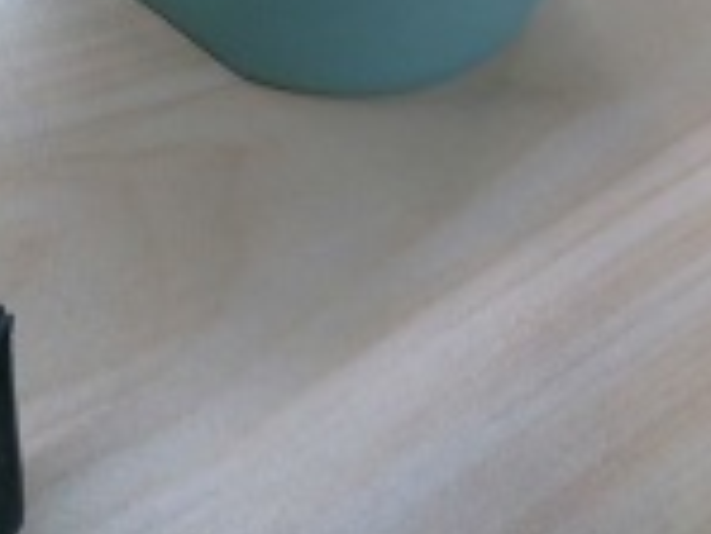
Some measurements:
[request] camera to point (69, 197) distance pls
[reply] About 5.1 inches
[request] Which of these two is further from the camera: point (121, 35), point (422, 383)?
[reply] Point (121, 35)
[request] Based on this photo, what's the distance between point (69, 197) and point (393, 164)?
[reply] About 1.7 inches
[request] Find the real distance, not the image one, between point (689, 174) and point (665, 250).
[reply] About 0.6 inches
[request] What's the depth to point (689, 174)?
[reply] About 6.1 inches
[request] If I'm looking through this camera, how far away is point (393, 164)?
[reply] About 5.7 inches
[request] How far does the camera sit from point (365, 526)?
[reply] About 4.5 inches
[request] Compute the depth of point (665, 250) in camera coordinates.
[reply] About 5.7 inches
